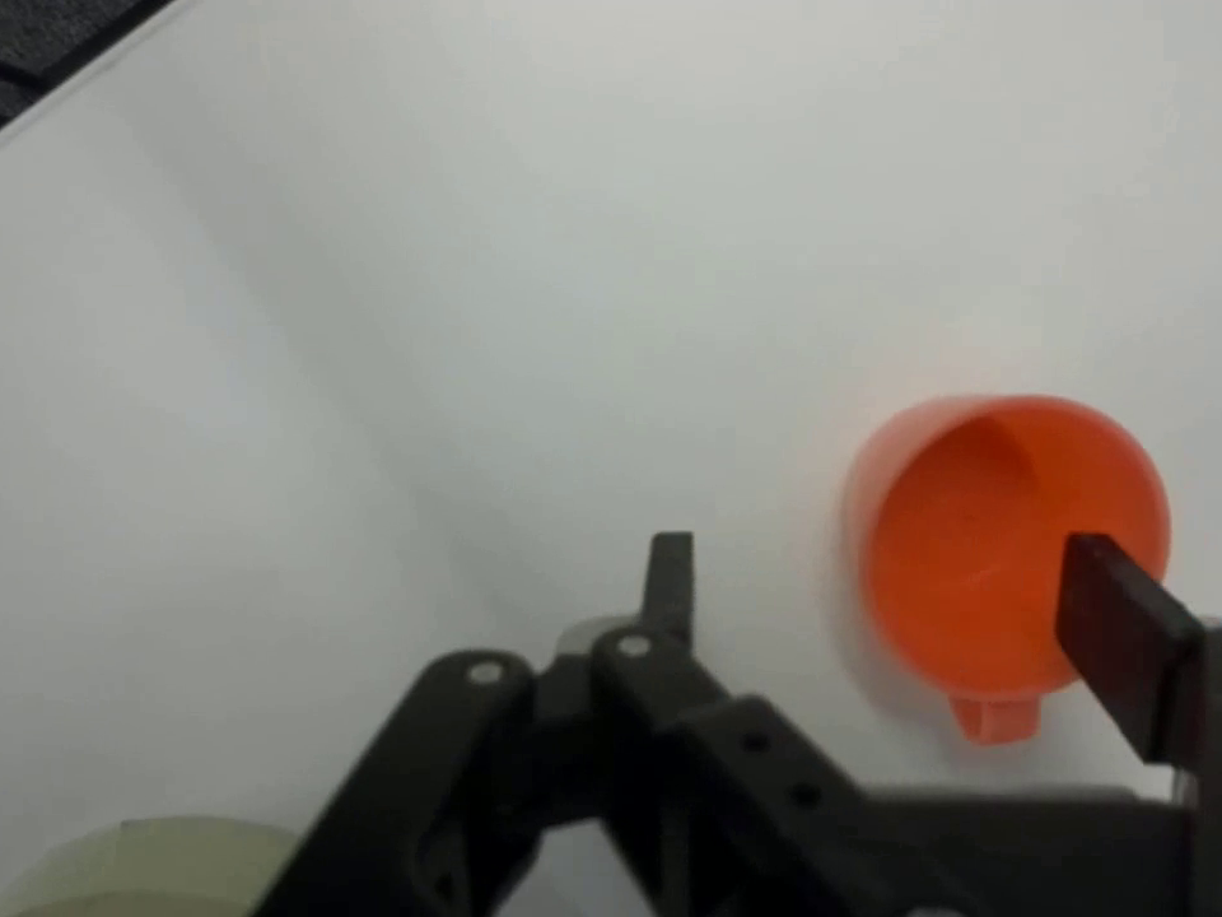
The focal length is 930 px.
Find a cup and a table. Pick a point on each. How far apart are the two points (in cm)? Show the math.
Cup: at (982, 561), depth ≈ 21.4 cm
Table: at (671, 205), depth ≈ 19.2 cm
Offset across the image ≈ 10.3 cm
Depth offset = 21.4 − 19.2 = 2.2 cm
Total distance = √(offset across the image² + depth offset²) = √(10.3² + 2.2²) = 10.5 cm
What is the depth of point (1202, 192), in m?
0.201
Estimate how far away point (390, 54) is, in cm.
18.0
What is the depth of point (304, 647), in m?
0.209
